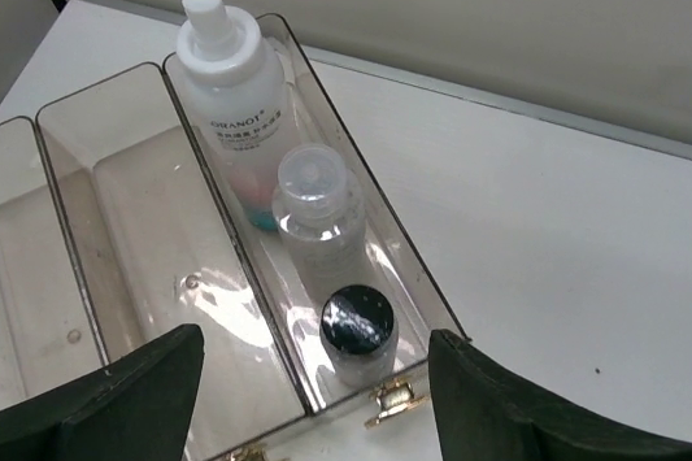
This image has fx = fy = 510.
Query: Suppose the white bottle near <236, 99> and a cup placed at the exact middle of the image trade positions. Which way does the cup travel, right or left?
Result: left
Query: From the camera's view, which of the two is not the rightmost: the white bottle near <236, 99> or the black cap near <357, 316>?
Result: the white bottle
